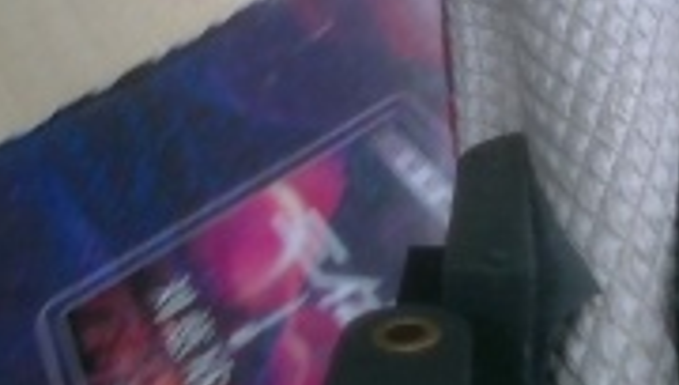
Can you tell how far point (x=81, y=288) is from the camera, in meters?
0.118
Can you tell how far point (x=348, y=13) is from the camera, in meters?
0.126
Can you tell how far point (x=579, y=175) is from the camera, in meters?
0.079
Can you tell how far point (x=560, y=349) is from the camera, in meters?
0.077
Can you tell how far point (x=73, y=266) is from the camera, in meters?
0.119
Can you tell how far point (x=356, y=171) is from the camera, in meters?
0.118
